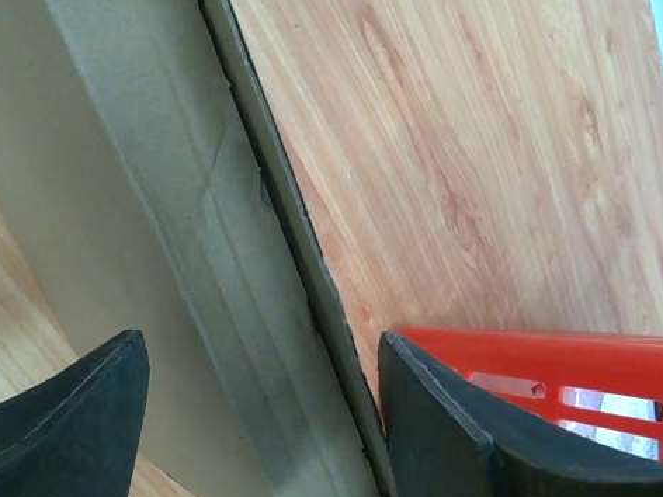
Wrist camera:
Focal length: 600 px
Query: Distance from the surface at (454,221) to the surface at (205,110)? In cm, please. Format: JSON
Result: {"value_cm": 30.3}
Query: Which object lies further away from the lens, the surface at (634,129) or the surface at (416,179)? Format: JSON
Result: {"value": "surface at (634,129)"}
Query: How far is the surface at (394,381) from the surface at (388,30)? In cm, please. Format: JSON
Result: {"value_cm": 27.3}
